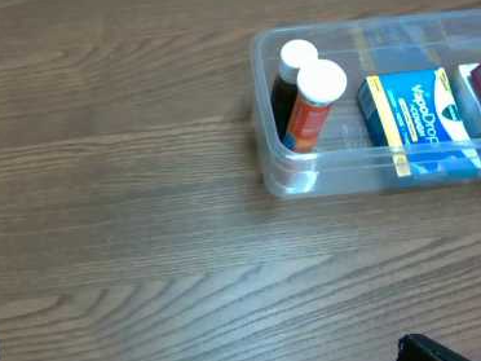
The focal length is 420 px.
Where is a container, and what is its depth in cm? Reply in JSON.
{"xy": [375, 45], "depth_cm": 38.9}
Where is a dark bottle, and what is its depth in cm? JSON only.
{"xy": [300, 52], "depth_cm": 33.3}
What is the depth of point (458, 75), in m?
0.410
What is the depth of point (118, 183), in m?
0.419
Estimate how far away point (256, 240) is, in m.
0.394
